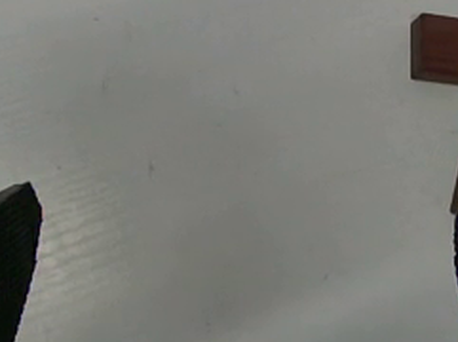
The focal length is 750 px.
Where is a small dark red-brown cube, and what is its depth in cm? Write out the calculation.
Pixel: (445, 42)
Endpoints: (445, 18), (445, 82)
Apparent size = 82 − 18 = 64 px
Real size ≈ 3.1 cm
Distance = focal length × real size ÷ apparent size = 750 × 3.1 ÷ 64 = 36.3 cm
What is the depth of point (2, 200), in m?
0.14
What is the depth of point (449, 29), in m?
0.35
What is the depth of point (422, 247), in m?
0.33
